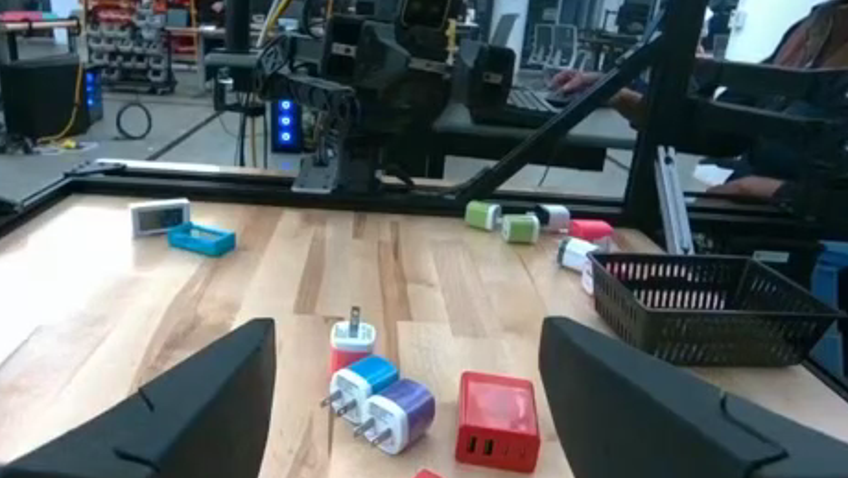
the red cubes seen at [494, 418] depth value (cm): 33.5
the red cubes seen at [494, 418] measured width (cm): 4.5
